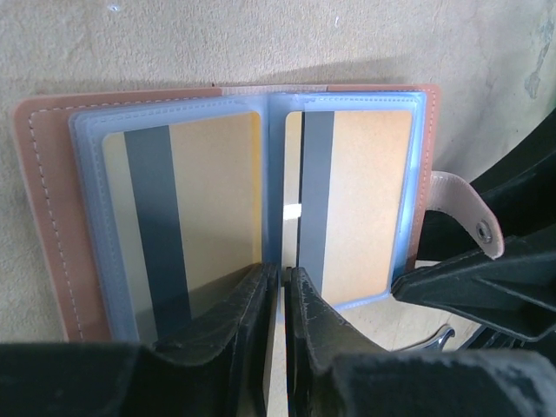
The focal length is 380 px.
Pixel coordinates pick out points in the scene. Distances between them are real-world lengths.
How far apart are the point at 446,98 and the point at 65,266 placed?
0.20m

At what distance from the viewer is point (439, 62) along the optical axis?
0.20 metres

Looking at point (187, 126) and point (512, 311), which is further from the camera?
point (512, 311)

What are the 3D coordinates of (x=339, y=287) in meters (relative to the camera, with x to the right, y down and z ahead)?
(0.028, 0.036, 0.166)

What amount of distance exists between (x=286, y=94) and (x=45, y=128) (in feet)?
0.24

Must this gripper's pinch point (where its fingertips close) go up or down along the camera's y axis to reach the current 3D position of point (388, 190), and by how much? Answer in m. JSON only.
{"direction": "up", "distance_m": 0.033}

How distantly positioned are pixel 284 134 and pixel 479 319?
136 millimetres

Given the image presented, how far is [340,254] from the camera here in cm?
16.0

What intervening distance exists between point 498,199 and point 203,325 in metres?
0.16

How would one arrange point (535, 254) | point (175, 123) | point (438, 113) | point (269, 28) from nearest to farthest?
1. point (175, 123)
2. point (269, 28)
3. point (535, 254)
4. point (438, 113)

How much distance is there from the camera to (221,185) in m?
0.12

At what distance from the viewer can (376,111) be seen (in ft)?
0.47

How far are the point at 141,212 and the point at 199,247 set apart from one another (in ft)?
0.08

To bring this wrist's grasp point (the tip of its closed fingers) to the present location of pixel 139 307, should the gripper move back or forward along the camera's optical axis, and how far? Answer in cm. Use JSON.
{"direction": "back", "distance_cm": 3.1}

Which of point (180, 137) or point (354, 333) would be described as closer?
point (354, 333)

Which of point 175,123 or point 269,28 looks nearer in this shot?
point 175,123

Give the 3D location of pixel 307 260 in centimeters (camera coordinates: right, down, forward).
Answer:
(1.3, 2.1, 15.4)

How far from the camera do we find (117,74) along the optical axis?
106 mm

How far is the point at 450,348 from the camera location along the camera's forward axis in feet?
1.12

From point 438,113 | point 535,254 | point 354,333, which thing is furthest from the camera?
point 438,113

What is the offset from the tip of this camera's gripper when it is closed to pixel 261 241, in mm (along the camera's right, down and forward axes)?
(-7, -13, -8)

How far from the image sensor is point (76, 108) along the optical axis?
9.9 cm

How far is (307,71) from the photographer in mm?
146

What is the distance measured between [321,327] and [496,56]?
0.777 feet

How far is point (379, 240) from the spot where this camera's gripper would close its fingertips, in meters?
0.05

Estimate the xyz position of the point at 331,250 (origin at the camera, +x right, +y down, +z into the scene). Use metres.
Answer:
(0.023, 0.018, 0.157)

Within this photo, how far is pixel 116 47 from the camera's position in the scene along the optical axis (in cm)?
10.4
